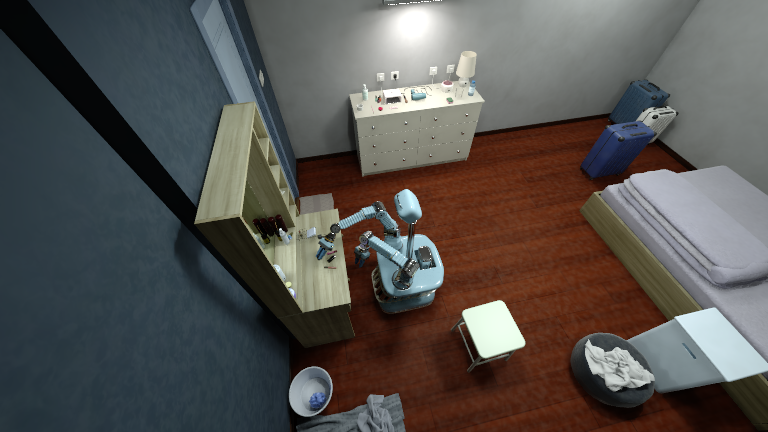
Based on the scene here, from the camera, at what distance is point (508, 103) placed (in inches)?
148.62

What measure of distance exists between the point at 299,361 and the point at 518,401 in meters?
1.691

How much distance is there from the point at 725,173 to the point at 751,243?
1.151 m

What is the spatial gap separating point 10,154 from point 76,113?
0.227m

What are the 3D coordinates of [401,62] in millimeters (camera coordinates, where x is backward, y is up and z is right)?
(-3087, 1634, 186)

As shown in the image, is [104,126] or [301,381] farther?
[301,381]

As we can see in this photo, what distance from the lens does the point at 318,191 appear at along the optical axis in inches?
137.34

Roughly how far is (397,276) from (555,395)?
4.908 ft

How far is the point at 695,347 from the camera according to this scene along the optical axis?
1.842m

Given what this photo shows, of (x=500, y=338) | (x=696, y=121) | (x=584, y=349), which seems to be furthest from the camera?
(x=696, y=121)

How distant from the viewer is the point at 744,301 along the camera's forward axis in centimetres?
212.2

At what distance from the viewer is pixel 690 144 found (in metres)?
3.544

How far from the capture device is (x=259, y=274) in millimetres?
1377

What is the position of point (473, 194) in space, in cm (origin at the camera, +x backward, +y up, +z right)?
(-341.4, 25.3, 105.4)

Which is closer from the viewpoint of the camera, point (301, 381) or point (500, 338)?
point (500, 338)

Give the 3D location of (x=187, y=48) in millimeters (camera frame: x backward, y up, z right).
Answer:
(-1263, 729, -856)

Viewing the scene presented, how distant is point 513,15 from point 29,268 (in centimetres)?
378.8

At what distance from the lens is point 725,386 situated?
2.147 metres

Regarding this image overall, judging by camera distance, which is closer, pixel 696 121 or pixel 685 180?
pixel 685 180

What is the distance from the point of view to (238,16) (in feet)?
7.154

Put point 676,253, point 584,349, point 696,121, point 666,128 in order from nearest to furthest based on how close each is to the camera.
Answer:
point 584,349 → point 676,253 → point 696,121 → point 666,128

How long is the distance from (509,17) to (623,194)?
6.830 feet

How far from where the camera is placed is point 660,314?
98.80 inches
